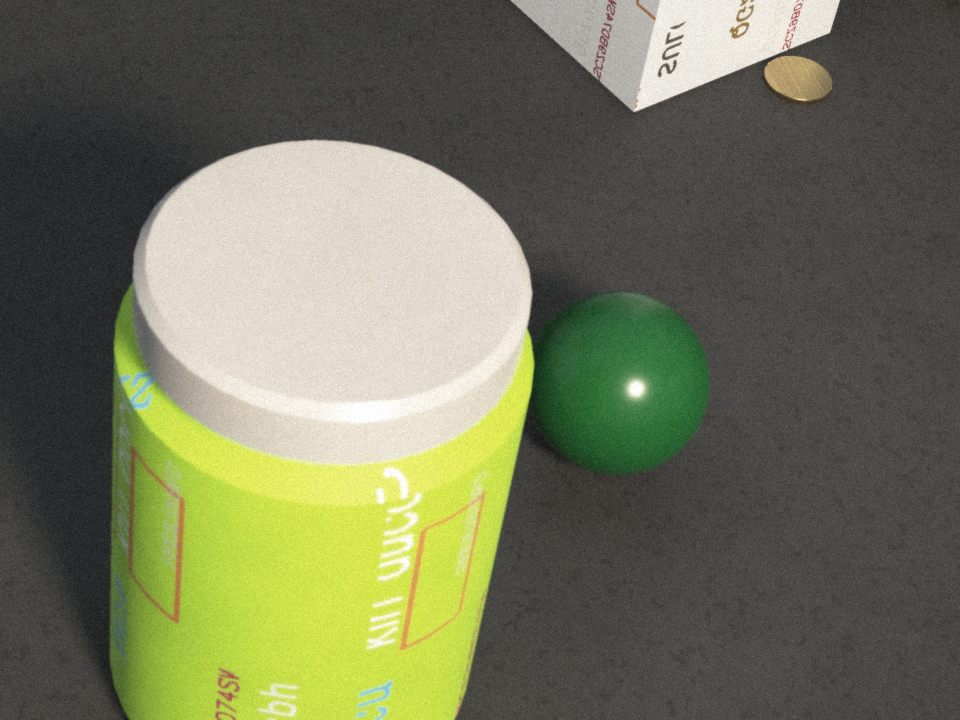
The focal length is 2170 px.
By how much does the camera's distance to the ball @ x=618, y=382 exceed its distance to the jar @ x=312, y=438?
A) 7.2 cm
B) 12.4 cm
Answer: B
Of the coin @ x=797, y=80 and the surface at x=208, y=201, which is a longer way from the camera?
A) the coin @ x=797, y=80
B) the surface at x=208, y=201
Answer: A
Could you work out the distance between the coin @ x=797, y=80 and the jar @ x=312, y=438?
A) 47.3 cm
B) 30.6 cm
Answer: B
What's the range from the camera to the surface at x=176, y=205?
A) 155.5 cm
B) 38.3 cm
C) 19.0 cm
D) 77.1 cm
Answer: B
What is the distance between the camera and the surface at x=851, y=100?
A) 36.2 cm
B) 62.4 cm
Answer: B
